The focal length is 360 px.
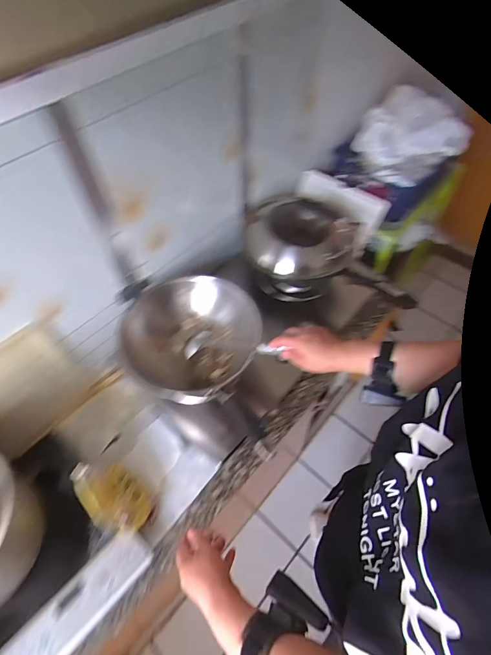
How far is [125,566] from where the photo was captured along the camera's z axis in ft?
2.185

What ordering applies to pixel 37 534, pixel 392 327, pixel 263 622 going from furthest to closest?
pixel 392 327 → pixel 37 534 → pixel 263 622

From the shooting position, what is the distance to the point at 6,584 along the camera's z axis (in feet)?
2.116

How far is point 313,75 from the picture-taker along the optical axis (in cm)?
83.1

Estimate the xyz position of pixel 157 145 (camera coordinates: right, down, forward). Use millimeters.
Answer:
(-163, -336, 668)

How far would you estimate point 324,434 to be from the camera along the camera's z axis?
52.59 inches

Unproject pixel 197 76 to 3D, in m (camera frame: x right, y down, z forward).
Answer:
(-0.083, -0.434, 0.627)

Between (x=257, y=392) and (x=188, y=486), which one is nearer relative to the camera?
(x=188, y=486)

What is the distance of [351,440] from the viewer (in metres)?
1.328

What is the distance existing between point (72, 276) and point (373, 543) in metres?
0.640

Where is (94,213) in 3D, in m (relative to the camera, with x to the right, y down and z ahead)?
(-0.272, -0.206, 0.654)

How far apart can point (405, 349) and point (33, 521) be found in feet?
2.515

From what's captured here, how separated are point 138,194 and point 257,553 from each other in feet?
3.788

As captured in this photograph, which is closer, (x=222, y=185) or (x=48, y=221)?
(x=48, y=221)

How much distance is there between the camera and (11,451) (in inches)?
30.09

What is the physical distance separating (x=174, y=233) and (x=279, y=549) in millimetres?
1067

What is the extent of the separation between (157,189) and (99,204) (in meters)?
0.136

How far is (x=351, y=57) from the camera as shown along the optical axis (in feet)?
2.785

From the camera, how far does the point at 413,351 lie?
52.9 centimetres

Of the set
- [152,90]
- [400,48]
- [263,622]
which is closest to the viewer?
[263,622]

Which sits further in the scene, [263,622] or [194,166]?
[194,166]

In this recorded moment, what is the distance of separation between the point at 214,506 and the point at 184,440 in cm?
15.4

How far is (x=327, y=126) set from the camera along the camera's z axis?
3.562ft
